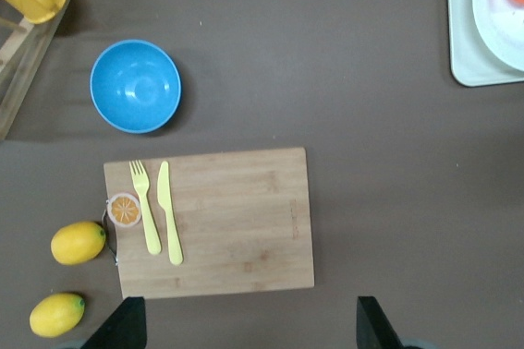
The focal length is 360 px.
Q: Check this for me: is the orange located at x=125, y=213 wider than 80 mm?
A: no
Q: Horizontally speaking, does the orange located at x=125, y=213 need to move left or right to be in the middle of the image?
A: right
